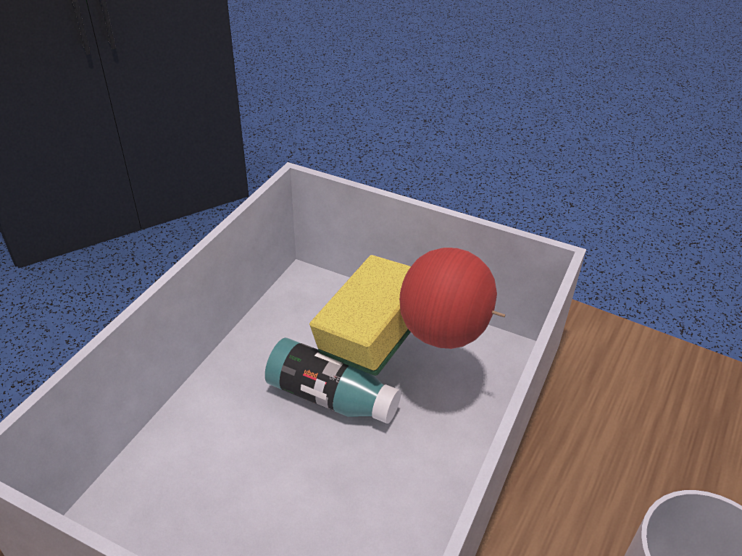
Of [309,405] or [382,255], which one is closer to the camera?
[309,405]

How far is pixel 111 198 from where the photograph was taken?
6.402 feet

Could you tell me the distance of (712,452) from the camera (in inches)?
23.66

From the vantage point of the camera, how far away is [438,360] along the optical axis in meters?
0.669

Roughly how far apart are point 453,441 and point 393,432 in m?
0.051

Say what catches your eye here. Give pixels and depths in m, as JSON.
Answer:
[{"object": "sponge", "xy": [364, 317], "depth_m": 0.583}]

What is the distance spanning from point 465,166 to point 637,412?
1.806 m

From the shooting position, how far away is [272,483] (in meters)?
0.566

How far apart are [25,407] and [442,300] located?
297mm

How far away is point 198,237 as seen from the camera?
2046 mm

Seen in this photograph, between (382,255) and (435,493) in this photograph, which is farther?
(382,255)

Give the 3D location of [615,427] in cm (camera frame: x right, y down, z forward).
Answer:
(21.3, 13.0, 61.9)

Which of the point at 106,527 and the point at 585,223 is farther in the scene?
the point at 585,223

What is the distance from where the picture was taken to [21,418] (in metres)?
0.468

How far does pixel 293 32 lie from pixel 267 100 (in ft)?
2.146

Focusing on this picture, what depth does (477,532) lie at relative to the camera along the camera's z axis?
1.576 ft

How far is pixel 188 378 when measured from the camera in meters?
0.646

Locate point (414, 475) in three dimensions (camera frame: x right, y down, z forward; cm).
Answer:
(3.5, 16.0, 57.5)
